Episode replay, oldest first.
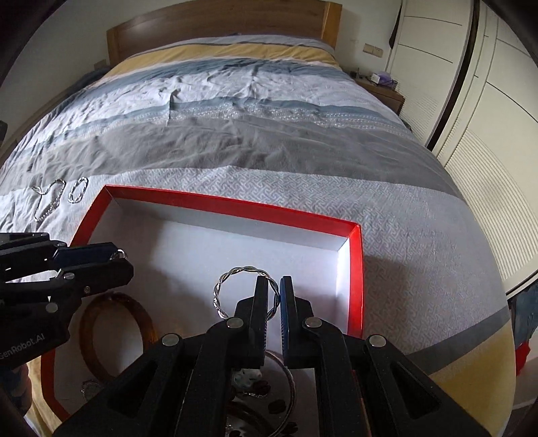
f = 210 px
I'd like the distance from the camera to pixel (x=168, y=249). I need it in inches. Pixel (x=168, y=249) sits about 5.7in away.
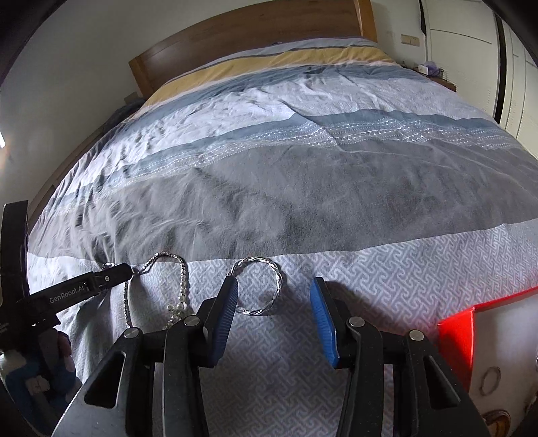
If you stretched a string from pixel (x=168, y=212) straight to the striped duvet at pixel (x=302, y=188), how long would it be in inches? Straight line: 5.7in.
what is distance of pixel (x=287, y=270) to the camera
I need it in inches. I'd say 5.2in.
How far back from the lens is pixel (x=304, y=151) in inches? Pixel (x=304, y=151) sits about 8.5in away.
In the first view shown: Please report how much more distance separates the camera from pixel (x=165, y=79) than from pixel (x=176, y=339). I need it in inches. 17.8in behind.
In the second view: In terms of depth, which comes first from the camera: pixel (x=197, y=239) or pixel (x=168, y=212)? Should be pixel (x=197, y=239).
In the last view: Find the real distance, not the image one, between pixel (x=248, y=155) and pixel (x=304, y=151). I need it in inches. approx 2.7in
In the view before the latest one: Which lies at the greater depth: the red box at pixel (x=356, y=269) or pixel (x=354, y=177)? The more distant is pixel (x=354, y=177).
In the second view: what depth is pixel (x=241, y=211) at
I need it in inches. It's 7.0in away.
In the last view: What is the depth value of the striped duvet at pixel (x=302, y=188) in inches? The striped duvet at pixel (x=302, y=188) sits about 7.0in away.
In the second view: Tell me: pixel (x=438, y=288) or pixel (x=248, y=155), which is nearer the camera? Pixel (x=438, y=288) is in front.
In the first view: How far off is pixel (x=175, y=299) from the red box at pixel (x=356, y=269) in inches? approx 4.7in
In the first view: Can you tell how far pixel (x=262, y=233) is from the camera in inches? Estimated at 5.8in.
